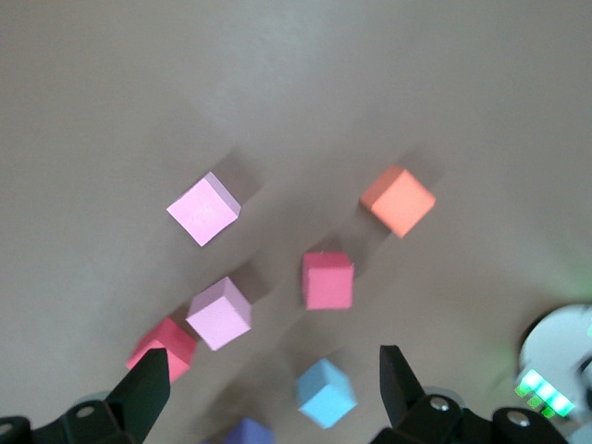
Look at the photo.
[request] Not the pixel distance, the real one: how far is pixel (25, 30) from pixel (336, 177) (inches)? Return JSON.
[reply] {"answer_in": 16.0}
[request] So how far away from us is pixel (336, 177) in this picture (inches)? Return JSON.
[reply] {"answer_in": 19.4}
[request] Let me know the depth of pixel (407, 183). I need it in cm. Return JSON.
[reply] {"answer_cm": 44.4}
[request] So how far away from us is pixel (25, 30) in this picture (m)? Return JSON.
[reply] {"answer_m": 0.408}
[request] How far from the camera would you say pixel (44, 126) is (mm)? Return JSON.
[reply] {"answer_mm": 438}
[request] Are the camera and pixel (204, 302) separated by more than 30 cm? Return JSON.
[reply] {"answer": true}
